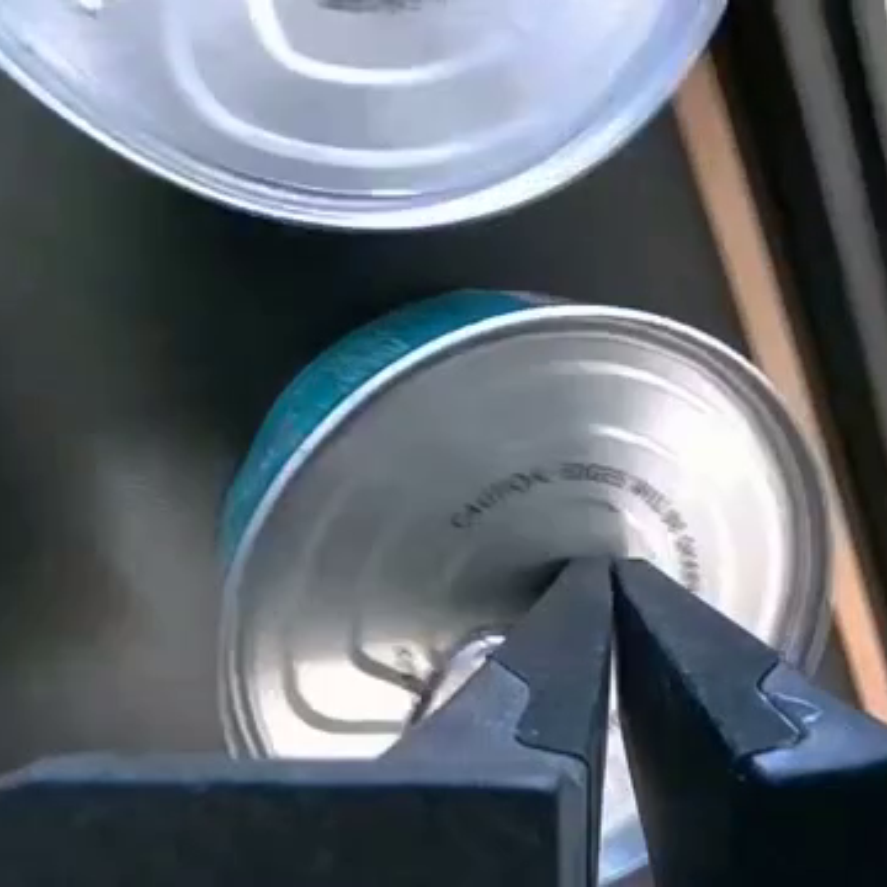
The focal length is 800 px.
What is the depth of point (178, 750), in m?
0.13
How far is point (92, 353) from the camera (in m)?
0.10
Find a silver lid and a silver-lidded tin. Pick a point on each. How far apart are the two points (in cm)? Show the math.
Silver lid: pixel (341, 112), depth ≈ 8.9 cm
Silver-lidded tin: pixel (521, 432), depth ≈ 10.1 cm
Gap in the image plane ≈ 4.1 cm
Depth gap = 10.1 − 8.9 = 1.2 cm
Distance = √(gap in the image plane² + depth gap²) = √(4.1² + 1.2²) = 4.3 cm
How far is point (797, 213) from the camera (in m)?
0.13
